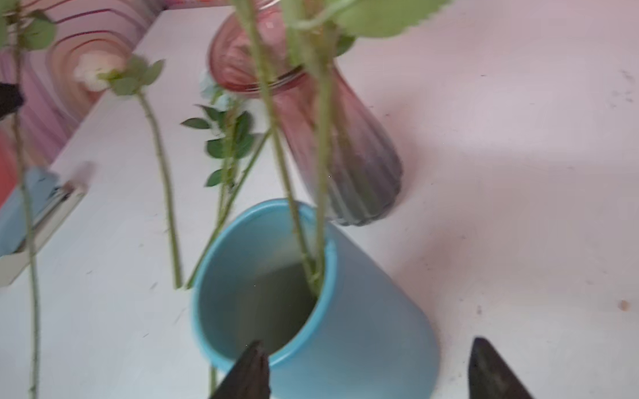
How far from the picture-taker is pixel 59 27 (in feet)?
2.32

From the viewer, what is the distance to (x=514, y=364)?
311mm

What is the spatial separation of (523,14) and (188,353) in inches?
21.37

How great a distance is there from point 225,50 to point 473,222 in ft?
0.88

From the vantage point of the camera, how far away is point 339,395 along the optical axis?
211 millimetres

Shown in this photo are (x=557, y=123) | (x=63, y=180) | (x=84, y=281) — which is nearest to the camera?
(x=557, y=123)

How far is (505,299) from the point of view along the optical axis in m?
0.33

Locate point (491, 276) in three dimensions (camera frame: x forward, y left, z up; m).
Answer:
(0.343, -0.157, -0.063)

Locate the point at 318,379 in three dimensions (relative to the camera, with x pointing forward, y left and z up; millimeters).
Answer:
(186, -1, -73)

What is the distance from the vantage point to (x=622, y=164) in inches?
13.10

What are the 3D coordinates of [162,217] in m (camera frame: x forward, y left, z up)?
(0.538, 0.199, -0.016)

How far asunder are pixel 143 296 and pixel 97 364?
7.3cm

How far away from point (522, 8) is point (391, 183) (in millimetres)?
302

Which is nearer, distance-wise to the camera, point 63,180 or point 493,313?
point 493,313

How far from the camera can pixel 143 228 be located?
0.54m

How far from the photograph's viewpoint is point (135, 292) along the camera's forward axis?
0.50 meters

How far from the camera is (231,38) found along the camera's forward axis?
0.29m

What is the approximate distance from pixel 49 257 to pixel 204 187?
0.23 m

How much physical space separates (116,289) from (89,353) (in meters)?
0.07

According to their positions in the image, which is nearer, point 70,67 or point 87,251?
point 87,251

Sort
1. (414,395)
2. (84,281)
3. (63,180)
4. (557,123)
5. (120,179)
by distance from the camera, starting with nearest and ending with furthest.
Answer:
(414,395), (557,123), (84,281), (120,179), (63,180)

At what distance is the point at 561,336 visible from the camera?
30.4 centimetres

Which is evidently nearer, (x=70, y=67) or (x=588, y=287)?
(x=588, y=287)
